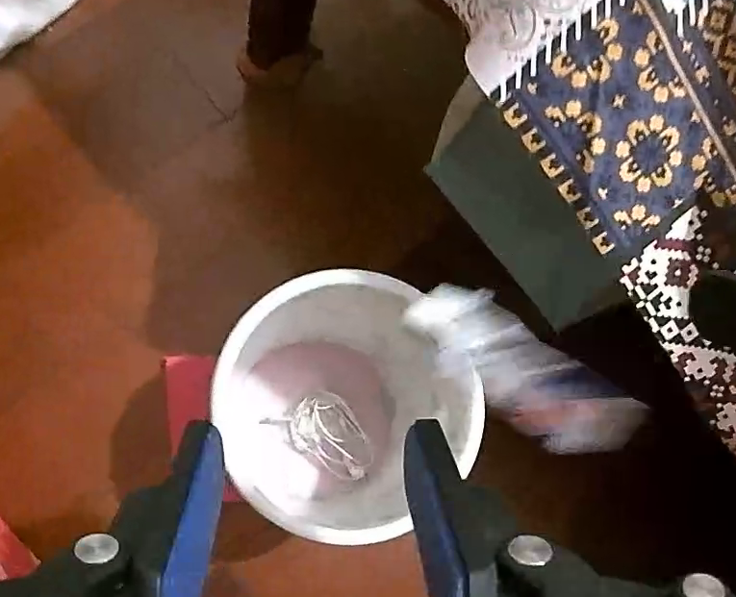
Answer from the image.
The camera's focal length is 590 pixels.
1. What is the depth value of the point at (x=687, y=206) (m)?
I'd estimate 0.299 meters.
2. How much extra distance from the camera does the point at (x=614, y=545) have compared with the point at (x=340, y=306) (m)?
It's 0.148 meters deeper.
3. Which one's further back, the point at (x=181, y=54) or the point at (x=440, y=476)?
The point at (x=181, y=54) is further.
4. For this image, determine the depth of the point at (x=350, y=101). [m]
0.666 meters from the camera.
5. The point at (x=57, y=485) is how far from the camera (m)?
Close to 0.489 meters.
